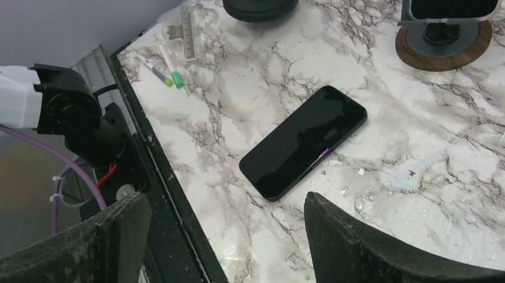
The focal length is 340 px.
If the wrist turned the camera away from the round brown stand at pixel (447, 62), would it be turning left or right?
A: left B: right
A
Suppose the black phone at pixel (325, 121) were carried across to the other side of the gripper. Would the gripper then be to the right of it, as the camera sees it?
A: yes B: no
A
